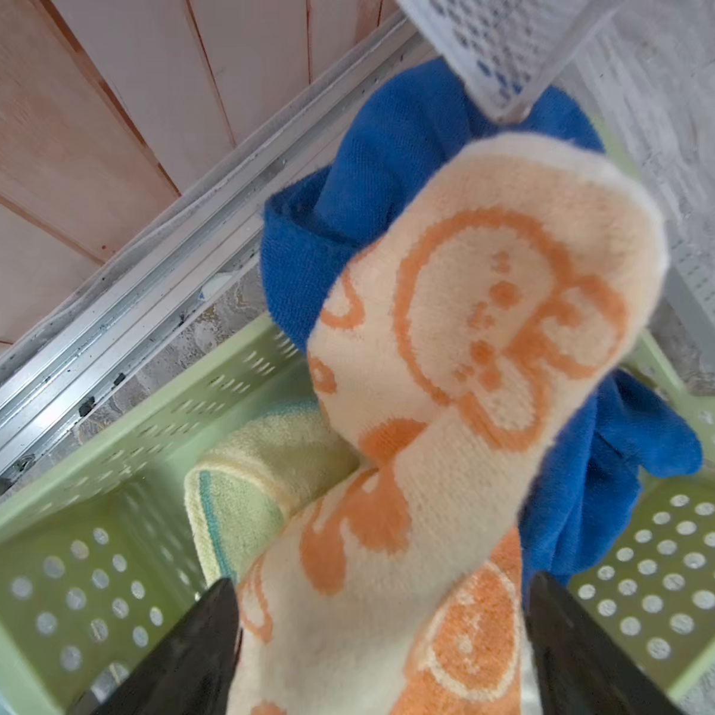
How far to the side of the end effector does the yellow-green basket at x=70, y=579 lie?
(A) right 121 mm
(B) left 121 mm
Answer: B
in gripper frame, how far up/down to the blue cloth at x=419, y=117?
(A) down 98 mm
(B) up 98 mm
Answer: B
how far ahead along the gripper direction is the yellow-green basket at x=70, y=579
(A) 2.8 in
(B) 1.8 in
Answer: B
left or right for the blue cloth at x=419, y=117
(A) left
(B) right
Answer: B
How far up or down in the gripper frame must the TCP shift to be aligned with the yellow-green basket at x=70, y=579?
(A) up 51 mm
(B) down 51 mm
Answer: B
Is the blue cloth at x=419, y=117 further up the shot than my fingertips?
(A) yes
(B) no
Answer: A
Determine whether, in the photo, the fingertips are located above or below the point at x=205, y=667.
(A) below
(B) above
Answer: B
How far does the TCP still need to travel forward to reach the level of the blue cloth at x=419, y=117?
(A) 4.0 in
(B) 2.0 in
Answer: A
